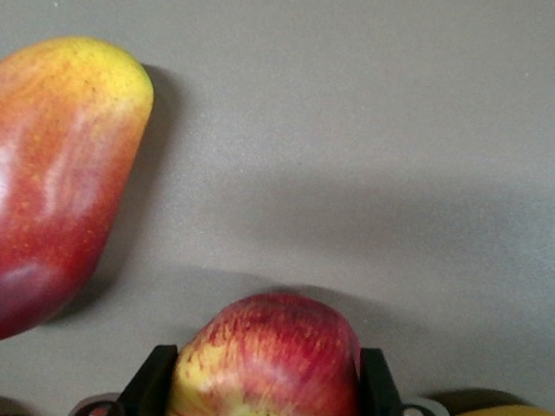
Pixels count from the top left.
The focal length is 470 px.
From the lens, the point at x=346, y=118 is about 19.3 cm away.
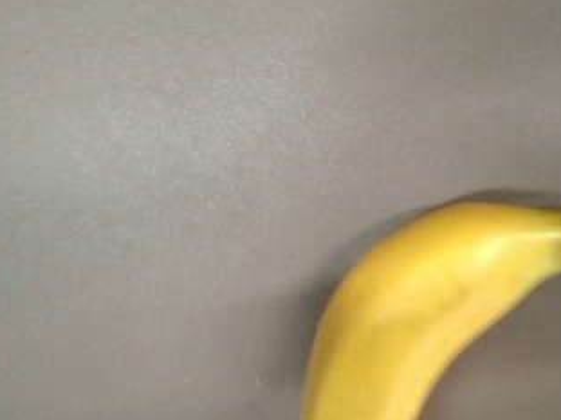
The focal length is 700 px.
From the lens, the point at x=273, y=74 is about 21.7 cm away.
